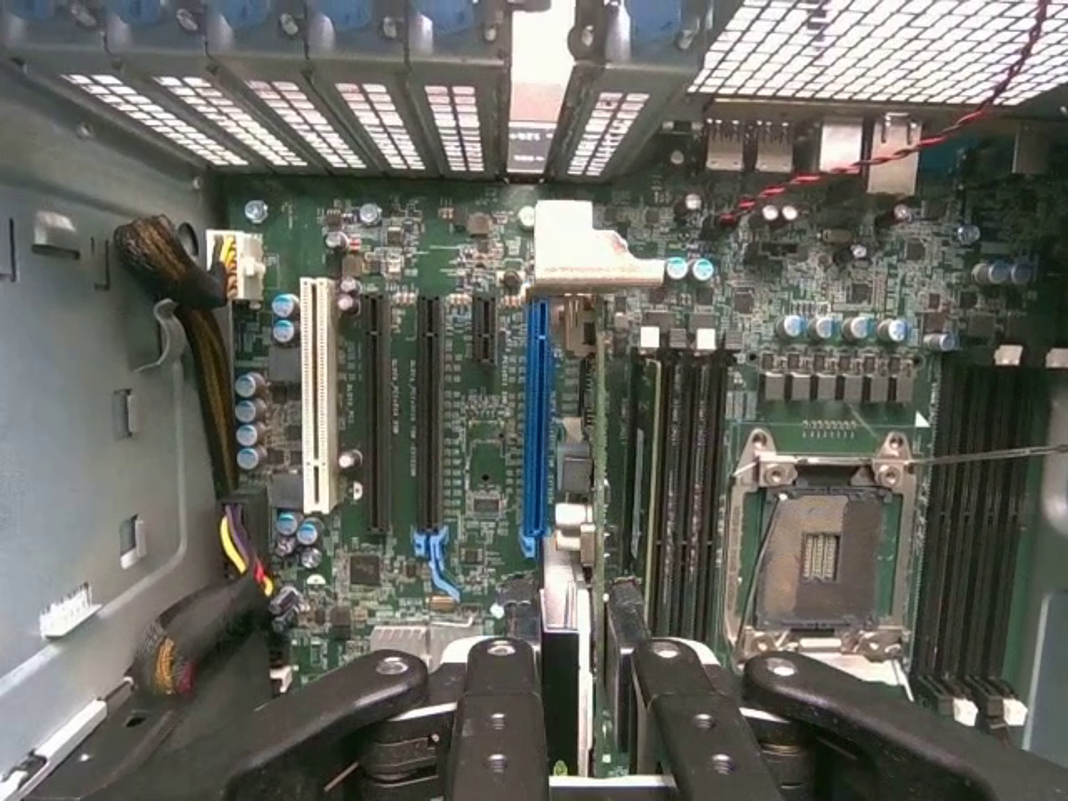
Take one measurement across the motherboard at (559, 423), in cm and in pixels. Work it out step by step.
Real size ≈ 31.4 cm
Opposite edges: (241, 427), (1039, 418)
Size in the image = √((1039 - 241)² + (427 - 418)²) = 798 px
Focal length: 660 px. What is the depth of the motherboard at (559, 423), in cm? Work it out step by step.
Distance from the camera = focal length × real size / size in the image = 660 × 31.4 / 798 = 26.0 cm
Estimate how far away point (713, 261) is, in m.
0.250
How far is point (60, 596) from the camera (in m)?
0.164
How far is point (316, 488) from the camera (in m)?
0.241
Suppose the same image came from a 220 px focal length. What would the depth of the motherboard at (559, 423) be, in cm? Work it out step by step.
Distance from the camera = focal length × real size / size in the image = 220 × 31.4 / 798 = 8.7 cm
